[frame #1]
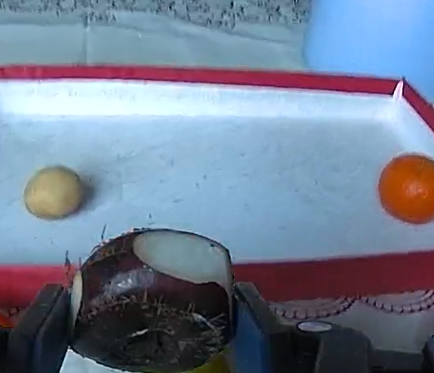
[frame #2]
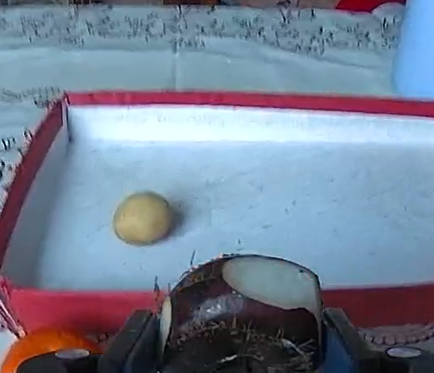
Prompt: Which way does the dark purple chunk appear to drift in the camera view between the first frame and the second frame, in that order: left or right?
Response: Right.

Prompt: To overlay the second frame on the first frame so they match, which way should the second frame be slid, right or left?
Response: Left.

